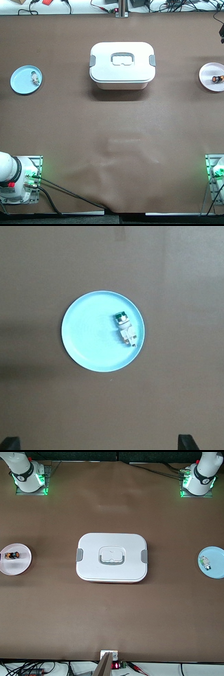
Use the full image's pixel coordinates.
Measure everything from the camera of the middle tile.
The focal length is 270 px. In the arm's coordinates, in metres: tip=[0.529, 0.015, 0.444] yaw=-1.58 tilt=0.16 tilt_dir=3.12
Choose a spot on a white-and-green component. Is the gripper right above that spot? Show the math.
White-and-green component: at (125, 328)
Where the gripper would land: (113, 319)
Error right in the picture ≈ 0.025 m
Error up in the picture ≈ -0.015 m
Picture right, in the arm's axes = (cos(yaw), sin(yaw)) = (cos(-1.58), sin(-1.58)) = (-0.009, -1.000)
Picture up, in the arm's axes = (-sin(yaw), cos(yaw)) = (1.000, -0.009)
Move = error right × picture right + error up × picture up = 0.025 × (-0.009, -1.000) + (-0.015) × (1.000, -0.009) = (-0.015, -0.025) m
Target = tip + move = (0.529, 0.015) + (-0.015, -0.025) = (0.514, -0.010) m
Distance to move = √((-0.015)² + (-0.025)²) = 0.029 m
Lined up (within 0.02 m)? 0.029 ≥ 0.02, so no
